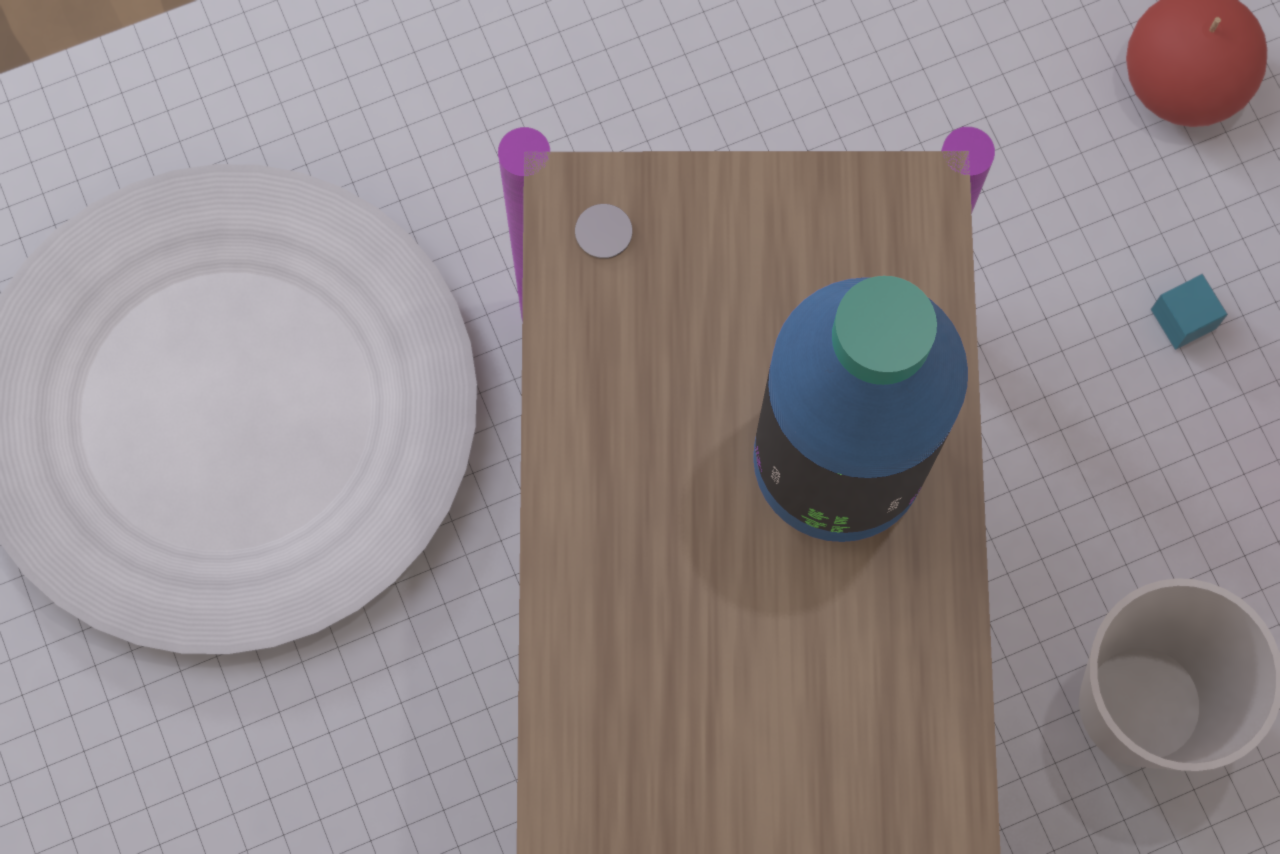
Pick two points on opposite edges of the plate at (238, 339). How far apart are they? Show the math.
True size ≈ 22.5 cm
Edge pixels: (238, 164), (238, 651)
Size in the image = 651 - 164 = 487 px
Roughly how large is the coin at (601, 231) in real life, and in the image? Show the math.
True size ≈ 2.1 cm
Edge pixels: (575, 231), (631, 231)
Size in the image = 631 - 575 = 56 px
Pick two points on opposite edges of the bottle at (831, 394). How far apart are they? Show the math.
True size ≈ 5.9 cm
Edge pixels: (770, 364), (940, 449)
Size in the image = √((940 - 770)² + (449 - 364)²) = 190 px
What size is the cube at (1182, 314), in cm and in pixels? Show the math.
True size ≈ 2.7 cm
Edge pixels: (1162, 327), (1215, 295)
Size in the image = √((1215 - 1162)² + (327 - 295)²) = 62 px
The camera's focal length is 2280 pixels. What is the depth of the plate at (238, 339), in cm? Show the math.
Distance = focal length × true size / size in the image = 2280 × 22.5 / 487 = 105.3 cm
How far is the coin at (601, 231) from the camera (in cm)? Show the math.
Distance = focal length × true size / size in the image = 2280 × 2.1 / 56 = 85.5 cm
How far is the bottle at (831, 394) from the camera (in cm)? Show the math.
Distance = focal length × true size / size in the image = 2280 × 5.9 / 190 = 70.8 cm
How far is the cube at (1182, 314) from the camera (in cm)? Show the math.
Distance = focal length × true size / size in the image = 2280 × 2.7 / 62 = 99.3 cm
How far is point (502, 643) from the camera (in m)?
1.002
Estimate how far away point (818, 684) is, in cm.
80.2
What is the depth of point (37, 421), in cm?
101.7
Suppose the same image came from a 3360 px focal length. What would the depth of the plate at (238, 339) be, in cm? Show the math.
Distance = focal length × true size / size in the image = 3360 × 22.5 / 487 = 155.2 cm
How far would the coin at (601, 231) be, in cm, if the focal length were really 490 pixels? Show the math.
Distance = focal length × true size / size in the image = 490 × 2.1 / 56 = 18.4 cm
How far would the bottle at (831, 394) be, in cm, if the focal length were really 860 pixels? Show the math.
Distance = focal length × true size / size in the image = 860 × 5.9 / 190 = 26.7 cm
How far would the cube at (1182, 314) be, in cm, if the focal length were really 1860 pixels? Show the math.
Distance = focal length × true size / size in the image = 1860 × 2.7 / 62 = 81.0 cm
